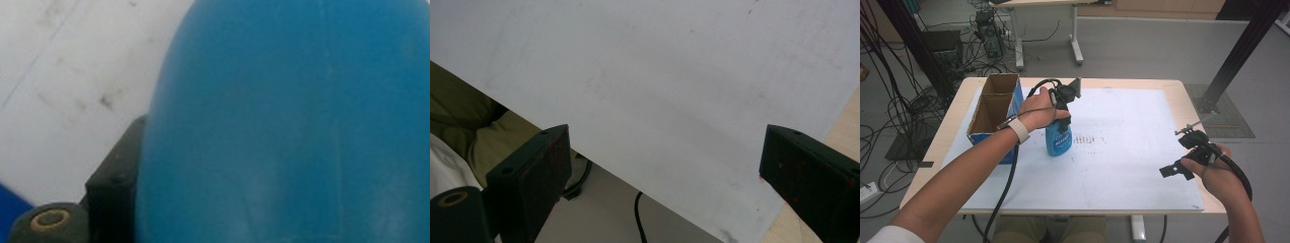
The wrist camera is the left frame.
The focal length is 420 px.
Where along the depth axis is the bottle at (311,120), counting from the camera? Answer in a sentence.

The bottle at (311,120) sits 0.067 m from the camera.

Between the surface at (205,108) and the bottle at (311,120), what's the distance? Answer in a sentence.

The estimated distance from the bottle at (311,120) to the surface at (205,108) is 0.018 m.

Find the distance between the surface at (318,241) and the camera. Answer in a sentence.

From the lens, the surface at (318,241) is about 0.060 m away.

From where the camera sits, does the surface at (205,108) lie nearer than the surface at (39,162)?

yes

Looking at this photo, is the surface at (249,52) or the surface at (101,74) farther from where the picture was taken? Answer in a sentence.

Seen from the camera, of the surface at (249,52) and the surface at (101,74) the further one is the surface at (101,74).

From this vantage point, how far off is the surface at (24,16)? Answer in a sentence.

The distance from the camera to the surface at (24,16) comes out to 0.215 m.

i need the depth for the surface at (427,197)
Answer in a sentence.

The distance between the lens and the surface at (427,197) is 0.064 m.

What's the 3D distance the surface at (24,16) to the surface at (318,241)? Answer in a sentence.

The Euclidean distance from the surface at (24,16) to the surface at (318,241) measures 0.202 m.

